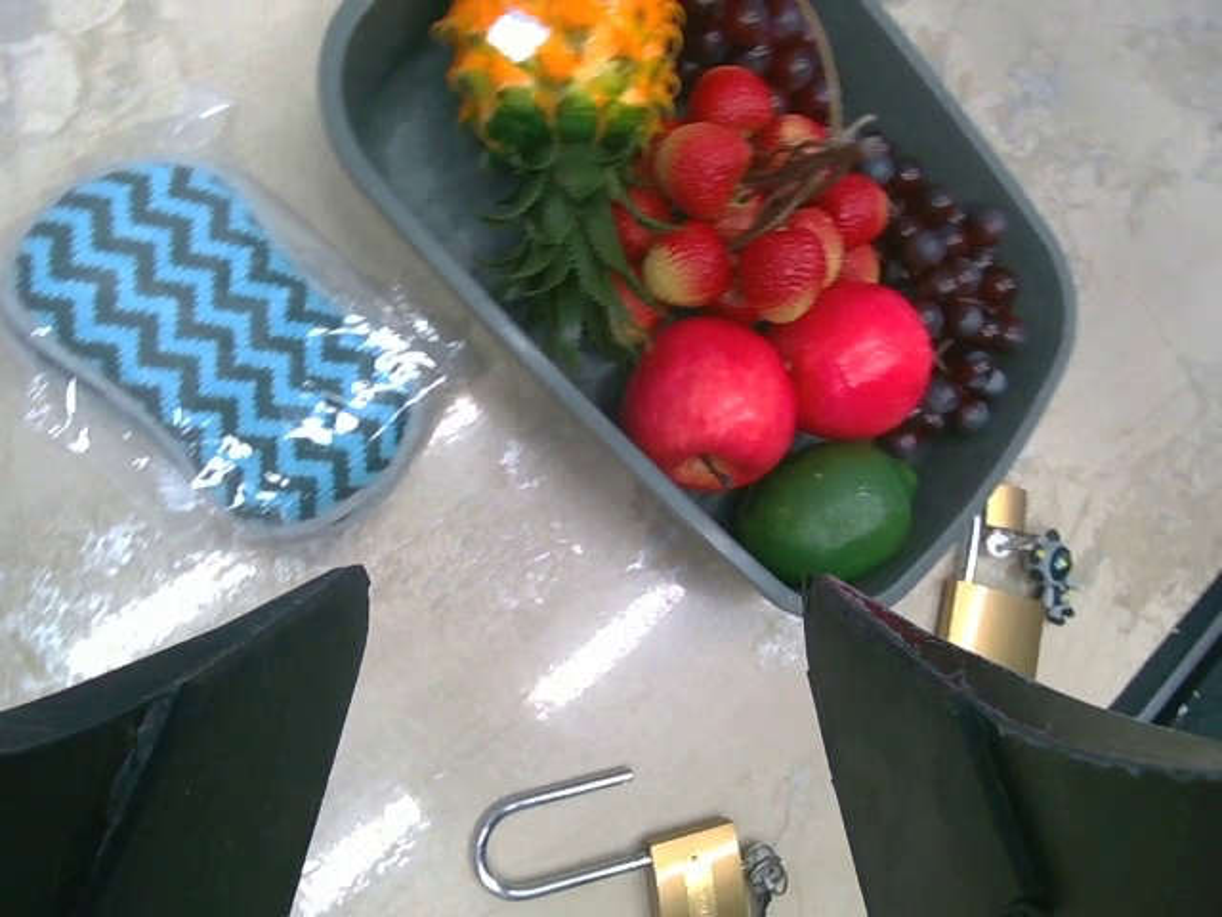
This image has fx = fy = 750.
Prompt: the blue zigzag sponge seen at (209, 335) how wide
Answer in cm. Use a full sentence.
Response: Width-wise, the blue zigzag sponge seen at (209, 335) comes in at 7.9 cm.

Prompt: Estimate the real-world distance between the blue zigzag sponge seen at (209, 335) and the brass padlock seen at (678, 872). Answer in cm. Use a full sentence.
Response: The straight-line distance between the blue zigzag sponge seen at (209, 335) and the brass padlock seen at (678, 872) is 31.0 cm.

